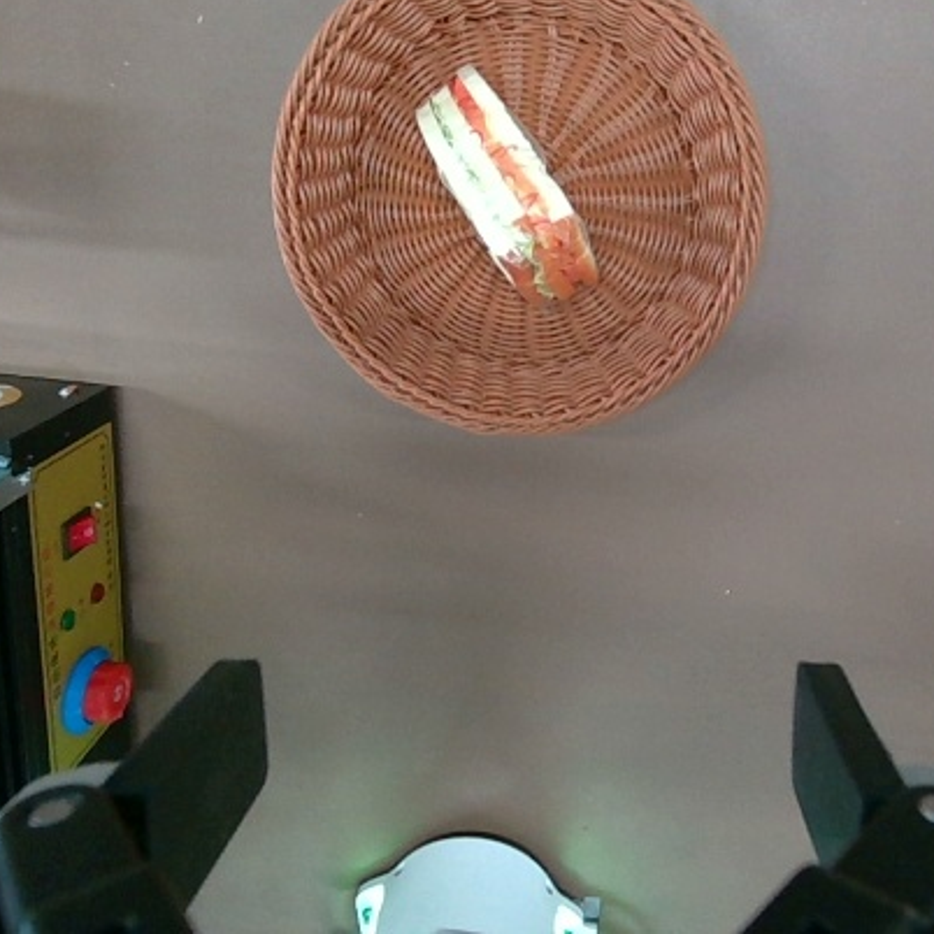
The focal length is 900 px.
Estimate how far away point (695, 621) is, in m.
0.68
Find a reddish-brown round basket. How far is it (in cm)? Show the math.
Pixel: (644, 307)
Endpoints: (272, 183), (765, 183)
Apparent span = 765 - 272 = 493 px
True span ≈ 29.3 cm
Distance = focal length × true span / apparent span = 900 × 29.3 / 493 = 53.5 cm
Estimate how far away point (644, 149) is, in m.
0.57
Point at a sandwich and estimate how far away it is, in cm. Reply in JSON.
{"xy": [505, 191], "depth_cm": 48.4}
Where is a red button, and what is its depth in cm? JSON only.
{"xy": [80, 533], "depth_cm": 59.7}
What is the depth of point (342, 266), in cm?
57.2
